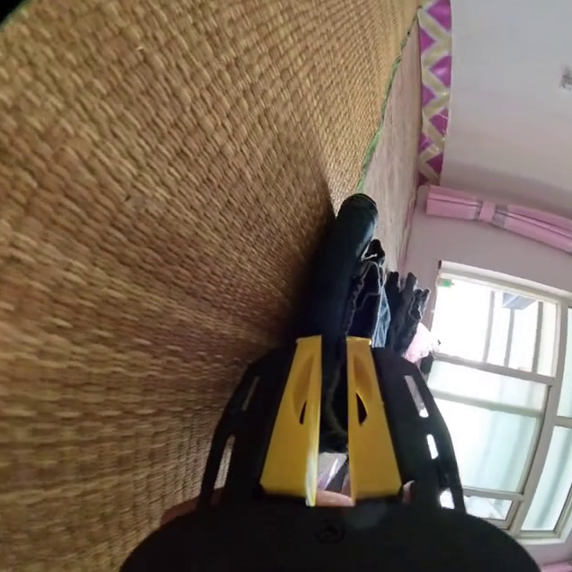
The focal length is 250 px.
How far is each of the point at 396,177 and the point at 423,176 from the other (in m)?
1.652

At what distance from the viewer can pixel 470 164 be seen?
1.594 m

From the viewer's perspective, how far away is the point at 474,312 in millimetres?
1636

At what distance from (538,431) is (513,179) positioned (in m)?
2.071

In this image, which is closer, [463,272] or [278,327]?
[278,327]

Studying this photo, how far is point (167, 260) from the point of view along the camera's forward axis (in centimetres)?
9.5

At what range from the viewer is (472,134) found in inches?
54.10

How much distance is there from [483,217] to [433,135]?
76.8 centimetres

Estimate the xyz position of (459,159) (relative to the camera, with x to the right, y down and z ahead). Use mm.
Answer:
(1304, -1094, 1619)

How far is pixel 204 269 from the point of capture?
11.2 cm

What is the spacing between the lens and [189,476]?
0.369 ft

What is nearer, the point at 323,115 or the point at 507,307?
the point at 323,115

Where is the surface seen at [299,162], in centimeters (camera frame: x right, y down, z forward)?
(0.6, -8.4, 16.4)

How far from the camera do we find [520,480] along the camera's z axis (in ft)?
3.164

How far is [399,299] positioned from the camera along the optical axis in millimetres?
779

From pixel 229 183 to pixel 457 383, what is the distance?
2.056m

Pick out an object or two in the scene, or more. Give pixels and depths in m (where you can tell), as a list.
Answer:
- coarse woven straw mat (128,212): 0.076 m
- blue jeans (345,257)

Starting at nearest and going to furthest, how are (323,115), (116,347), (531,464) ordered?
1. (116,347)
2. (323,115)
3. (531,464)
